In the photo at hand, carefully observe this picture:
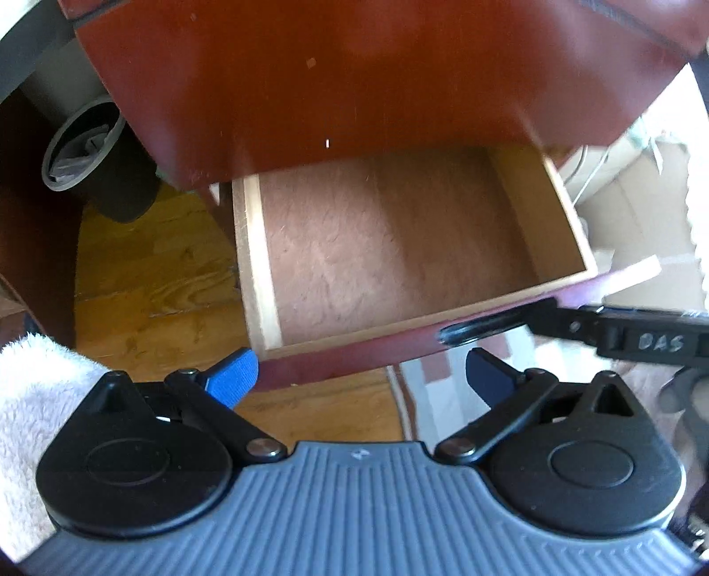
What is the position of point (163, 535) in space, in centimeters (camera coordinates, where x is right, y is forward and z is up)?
(-3.7, 4.0, -4.5)

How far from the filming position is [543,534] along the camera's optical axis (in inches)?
1.66

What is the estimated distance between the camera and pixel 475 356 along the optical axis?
0.125 meters

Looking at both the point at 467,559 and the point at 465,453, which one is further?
the point at 465,453

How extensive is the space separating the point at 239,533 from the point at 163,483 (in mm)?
20

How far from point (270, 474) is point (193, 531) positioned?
0.071 ft

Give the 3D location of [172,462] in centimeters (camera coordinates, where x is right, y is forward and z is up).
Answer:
(-4.1, 5.7, -3.7)

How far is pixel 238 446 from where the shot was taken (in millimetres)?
68

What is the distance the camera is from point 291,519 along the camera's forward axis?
0.163ft

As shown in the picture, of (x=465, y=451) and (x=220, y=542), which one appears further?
(x=465, y=451)

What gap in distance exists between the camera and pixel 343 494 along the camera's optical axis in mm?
57

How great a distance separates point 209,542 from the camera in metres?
0.042

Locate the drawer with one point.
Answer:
(262,284)

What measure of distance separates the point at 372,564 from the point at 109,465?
0.059 m

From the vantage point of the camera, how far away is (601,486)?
0.047 meters

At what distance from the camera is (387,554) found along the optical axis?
0.141 feet
